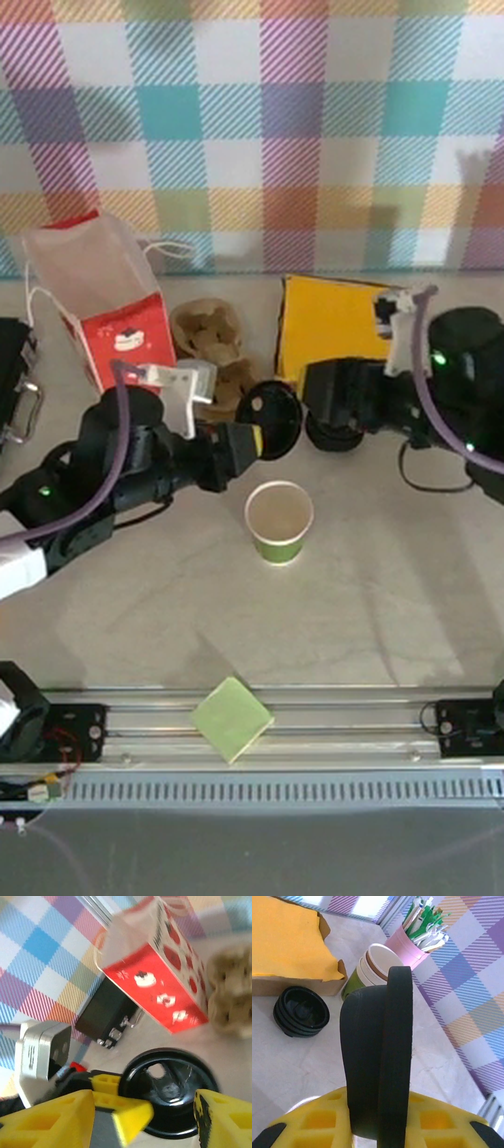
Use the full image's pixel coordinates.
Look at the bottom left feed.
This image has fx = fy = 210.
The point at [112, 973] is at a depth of 384 mm.
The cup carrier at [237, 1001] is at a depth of 418 mm.
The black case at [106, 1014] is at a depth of 670 mm.
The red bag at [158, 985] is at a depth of 400 mm.
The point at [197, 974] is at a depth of 473 mm.
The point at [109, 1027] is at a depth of 635 mm.
